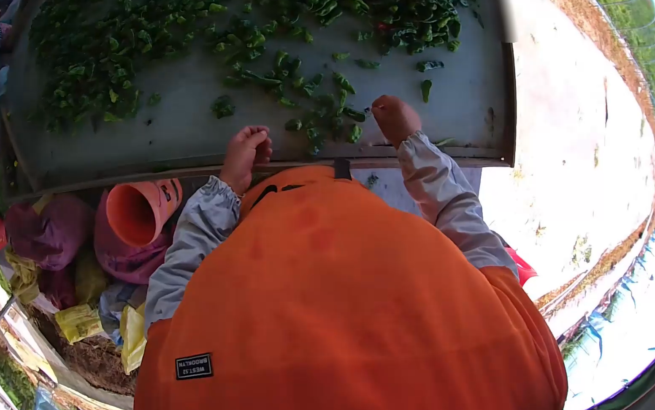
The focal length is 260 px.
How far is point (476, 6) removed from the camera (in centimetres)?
47.4

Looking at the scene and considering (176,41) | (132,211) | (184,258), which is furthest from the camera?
(132,211)

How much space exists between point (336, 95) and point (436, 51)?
0.280 metres

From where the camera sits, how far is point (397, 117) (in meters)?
0.441

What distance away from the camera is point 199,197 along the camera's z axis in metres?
0.390

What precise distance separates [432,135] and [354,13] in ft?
1.137

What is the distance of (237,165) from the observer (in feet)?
1.379

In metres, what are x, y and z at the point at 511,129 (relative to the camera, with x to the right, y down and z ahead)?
(0.549, -0.223, 0.609)

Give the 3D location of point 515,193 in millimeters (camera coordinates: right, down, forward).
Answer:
(1640, -94, 1823)

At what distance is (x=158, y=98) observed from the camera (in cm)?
46.8

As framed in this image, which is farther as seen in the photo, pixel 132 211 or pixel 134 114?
pixel 132 211

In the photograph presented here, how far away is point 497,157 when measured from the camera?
634mm

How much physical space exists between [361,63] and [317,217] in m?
0.419

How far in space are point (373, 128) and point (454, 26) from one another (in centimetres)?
37.2

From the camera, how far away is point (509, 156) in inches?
24.97

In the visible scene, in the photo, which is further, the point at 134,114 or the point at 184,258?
the point at 134,114

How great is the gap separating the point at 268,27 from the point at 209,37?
137 mm

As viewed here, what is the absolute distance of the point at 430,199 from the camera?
378mm

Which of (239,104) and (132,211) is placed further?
(132,211)

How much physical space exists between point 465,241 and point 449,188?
100 millimetres

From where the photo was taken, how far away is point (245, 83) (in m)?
0.489

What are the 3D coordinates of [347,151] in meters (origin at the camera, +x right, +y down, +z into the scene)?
(0.044, -0.116, 0.559)

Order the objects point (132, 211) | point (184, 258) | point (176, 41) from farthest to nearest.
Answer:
point (132, 211) → point (176, 41) → point (184, 258)
